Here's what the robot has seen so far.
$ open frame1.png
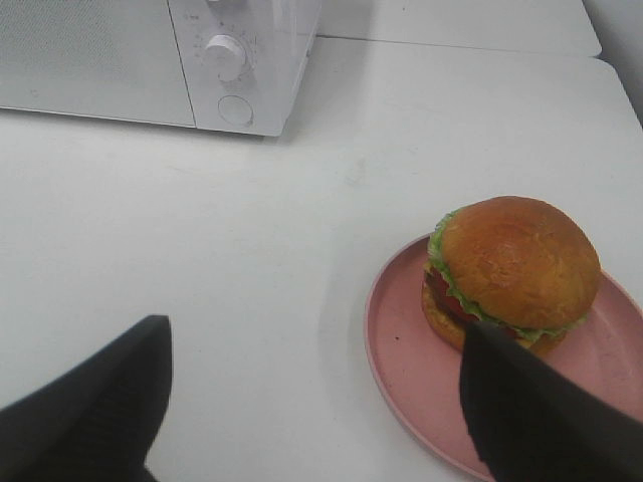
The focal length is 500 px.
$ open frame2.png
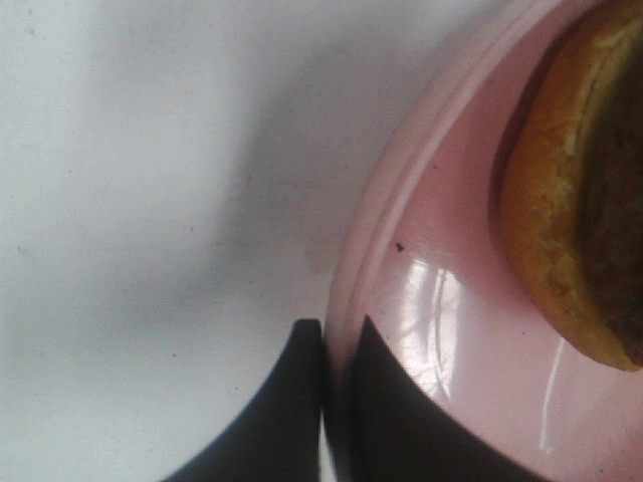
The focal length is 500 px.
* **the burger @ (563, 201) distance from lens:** 116 mm
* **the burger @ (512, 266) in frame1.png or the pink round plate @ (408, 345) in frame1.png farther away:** The pink round plate
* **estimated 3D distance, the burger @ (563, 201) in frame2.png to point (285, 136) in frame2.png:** 68 mm
